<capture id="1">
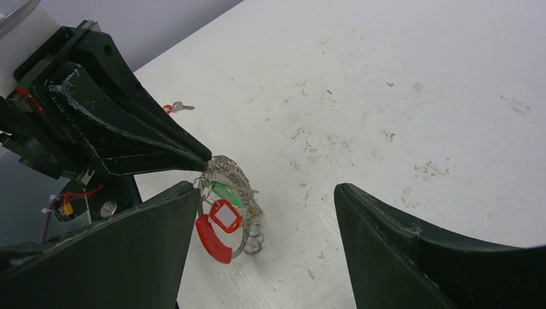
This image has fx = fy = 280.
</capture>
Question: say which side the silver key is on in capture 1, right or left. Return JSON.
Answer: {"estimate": "left"}

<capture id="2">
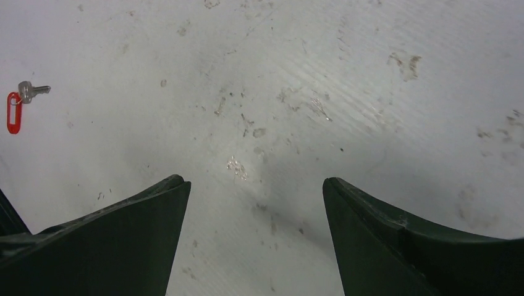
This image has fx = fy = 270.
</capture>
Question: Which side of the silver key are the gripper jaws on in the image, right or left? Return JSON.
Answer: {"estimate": "right"}

